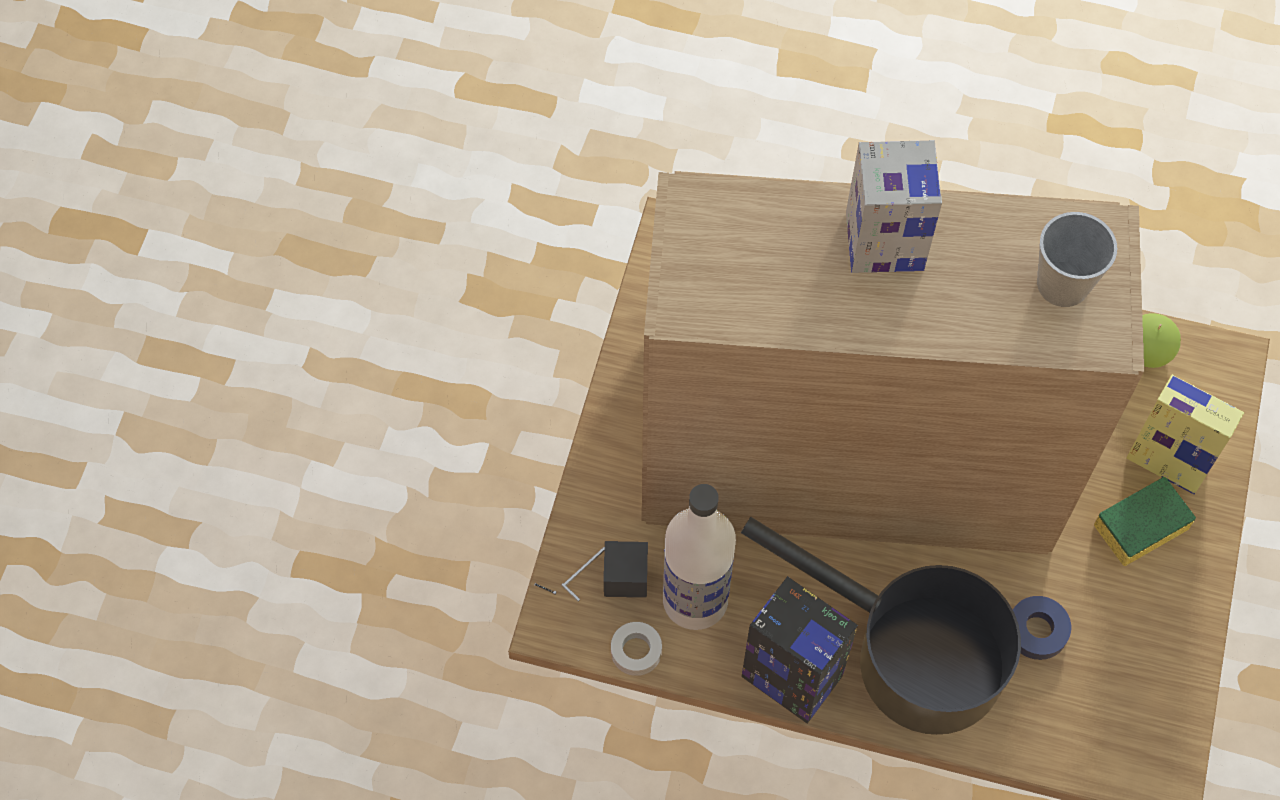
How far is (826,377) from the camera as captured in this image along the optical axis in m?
2.01

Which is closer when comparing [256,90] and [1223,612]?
[1223,612]

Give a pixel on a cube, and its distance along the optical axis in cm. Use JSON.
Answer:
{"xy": [625, 569], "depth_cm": 231.4}

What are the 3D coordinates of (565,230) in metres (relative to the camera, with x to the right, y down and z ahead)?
(-0.122, -0.277, 3.318)

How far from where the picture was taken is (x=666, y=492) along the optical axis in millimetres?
2302

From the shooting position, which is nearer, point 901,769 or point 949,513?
point 949,513

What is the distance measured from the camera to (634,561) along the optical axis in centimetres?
231.8

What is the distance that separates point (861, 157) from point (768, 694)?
687mm

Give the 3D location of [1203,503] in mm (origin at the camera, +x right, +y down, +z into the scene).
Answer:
(669, 123, 2406)

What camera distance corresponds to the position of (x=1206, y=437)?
90.23 inches

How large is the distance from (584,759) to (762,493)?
0.80 m

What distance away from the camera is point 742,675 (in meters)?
2.30

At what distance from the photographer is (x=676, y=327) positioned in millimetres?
1971

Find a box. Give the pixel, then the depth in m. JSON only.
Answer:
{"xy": [893, 206], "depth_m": 1.886}

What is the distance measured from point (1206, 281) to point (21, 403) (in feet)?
6.23

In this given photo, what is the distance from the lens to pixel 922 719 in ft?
7.34

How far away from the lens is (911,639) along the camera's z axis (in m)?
2.33

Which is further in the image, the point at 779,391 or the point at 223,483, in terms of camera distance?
the point at 223,483

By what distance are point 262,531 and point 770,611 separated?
46.11 inches
